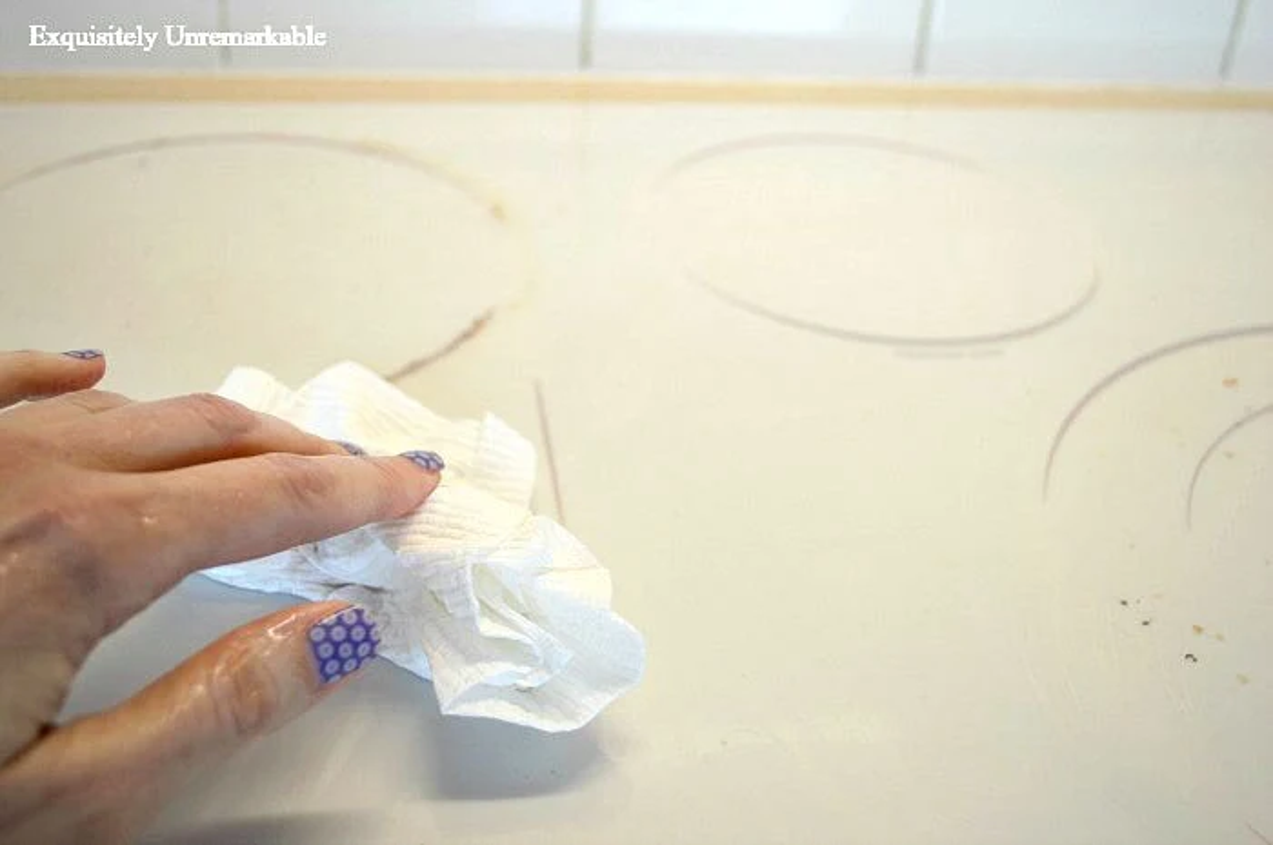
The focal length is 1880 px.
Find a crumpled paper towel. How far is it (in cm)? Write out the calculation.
Position in the image: (457, 562)
Opposite edges: (235, 369), (606, 704)
Apparent span = sqrt((606 - 235)^2 + (704 - 369)^2) = 500 px
Real span ≈ 10.8 cm
Distance from the camera = focal length * real span / apparent span = 1880 * 10.8 / 500 = 40.6 cm
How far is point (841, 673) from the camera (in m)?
0.413
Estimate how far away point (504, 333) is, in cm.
52.8
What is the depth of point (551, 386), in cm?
50.4
